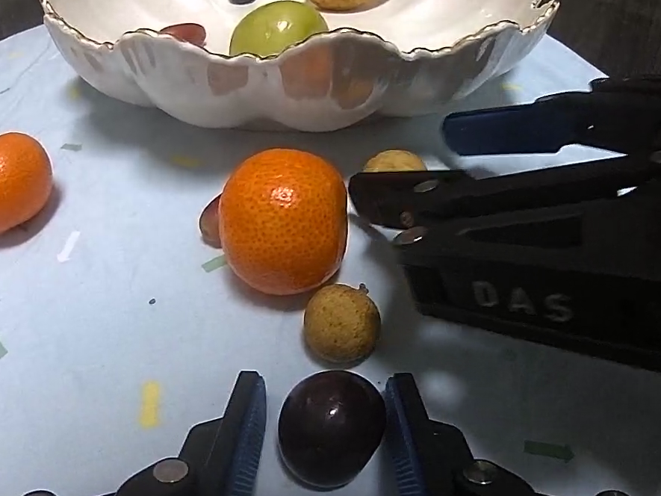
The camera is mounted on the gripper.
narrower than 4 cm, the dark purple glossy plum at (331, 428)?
yes

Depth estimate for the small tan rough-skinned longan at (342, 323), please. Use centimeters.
12.3 cm

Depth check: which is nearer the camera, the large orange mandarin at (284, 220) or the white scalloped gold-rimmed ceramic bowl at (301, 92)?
the large orange mandarin

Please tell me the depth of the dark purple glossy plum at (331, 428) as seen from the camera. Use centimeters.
10.0 cm

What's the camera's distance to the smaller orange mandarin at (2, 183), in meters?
0.141 m

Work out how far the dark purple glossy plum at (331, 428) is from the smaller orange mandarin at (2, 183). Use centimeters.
14.7 cm

